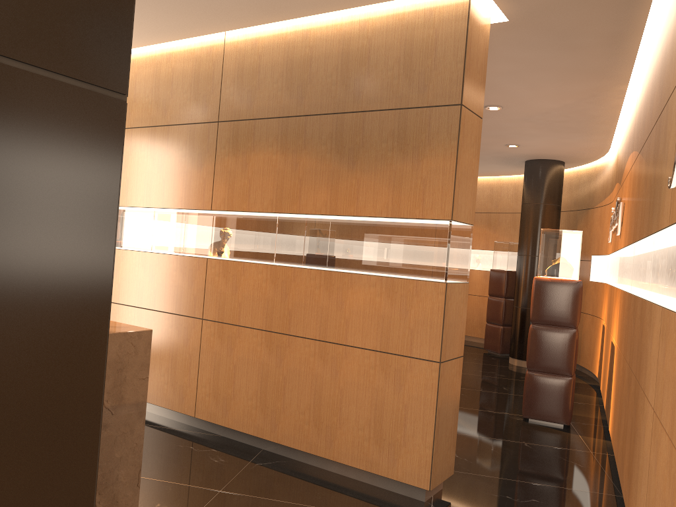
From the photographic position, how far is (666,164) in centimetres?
317

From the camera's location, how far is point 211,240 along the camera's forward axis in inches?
193

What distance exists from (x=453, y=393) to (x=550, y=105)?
366 cm

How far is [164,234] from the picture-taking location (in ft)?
17.1

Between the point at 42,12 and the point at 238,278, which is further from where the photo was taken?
the point at 238,278

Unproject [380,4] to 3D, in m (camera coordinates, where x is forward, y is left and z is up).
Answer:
(4.11, -0.30, 1.75)

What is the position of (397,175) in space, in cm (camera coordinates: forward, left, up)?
(399, -40, 53)

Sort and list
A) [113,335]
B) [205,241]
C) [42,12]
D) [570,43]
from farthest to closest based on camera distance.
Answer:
[205,241] > [570,43] > [113,335] > [42,12]

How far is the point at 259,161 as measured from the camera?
15.3 feet

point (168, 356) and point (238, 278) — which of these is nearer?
point (238, 278)

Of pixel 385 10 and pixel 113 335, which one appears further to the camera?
pixel 385 10

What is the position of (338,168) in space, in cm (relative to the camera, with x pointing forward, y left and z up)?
(425, 0, 62)

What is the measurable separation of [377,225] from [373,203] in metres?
0.16

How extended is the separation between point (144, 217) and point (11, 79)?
4.79m

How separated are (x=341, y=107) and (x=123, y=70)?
3.44 metres

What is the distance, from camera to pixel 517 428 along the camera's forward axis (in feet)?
18.8

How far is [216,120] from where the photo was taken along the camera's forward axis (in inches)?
194

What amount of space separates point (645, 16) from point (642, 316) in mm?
1981

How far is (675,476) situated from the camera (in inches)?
88.2

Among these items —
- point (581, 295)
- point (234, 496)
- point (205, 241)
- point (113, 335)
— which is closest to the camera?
point (113, 335)

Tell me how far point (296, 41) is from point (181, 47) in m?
1.29

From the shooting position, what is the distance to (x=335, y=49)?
4.30 m

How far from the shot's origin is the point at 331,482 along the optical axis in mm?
4046
